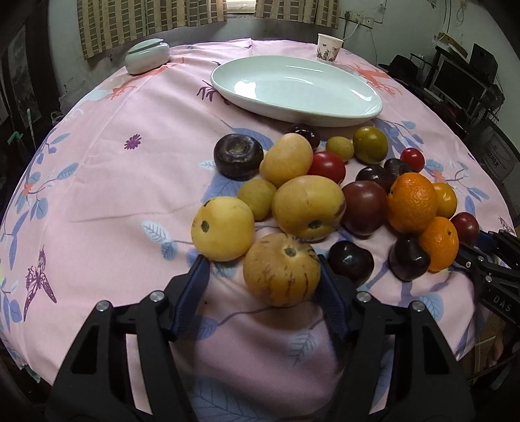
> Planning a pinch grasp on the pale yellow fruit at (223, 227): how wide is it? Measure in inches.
1.4 in.
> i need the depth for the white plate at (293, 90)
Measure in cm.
26.8 cm.
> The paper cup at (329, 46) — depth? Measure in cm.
37.7 cm.
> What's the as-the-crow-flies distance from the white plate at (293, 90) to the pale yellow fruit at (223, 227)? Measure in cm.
26.2 cm.
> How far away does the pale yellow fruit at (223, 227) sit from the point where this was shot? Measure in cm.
10.2 cm.
